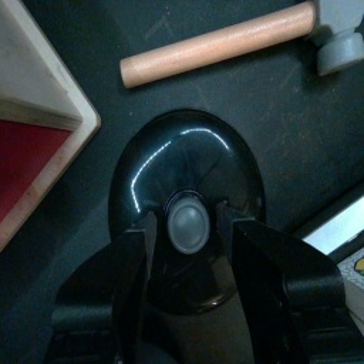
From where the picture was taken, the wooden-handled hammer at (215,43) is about 144 mm away.
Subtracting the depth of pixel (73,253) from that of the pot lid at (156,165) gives -26 mm.
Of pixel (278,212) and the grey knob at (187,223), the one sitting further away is pixel (278,212).
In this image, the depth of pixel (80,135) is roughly 157 mm.
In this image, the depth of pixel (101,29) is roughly 160 mm.
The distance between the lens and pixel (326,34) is 141 mm.
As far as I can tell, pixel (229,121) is 163 mm from the camera.
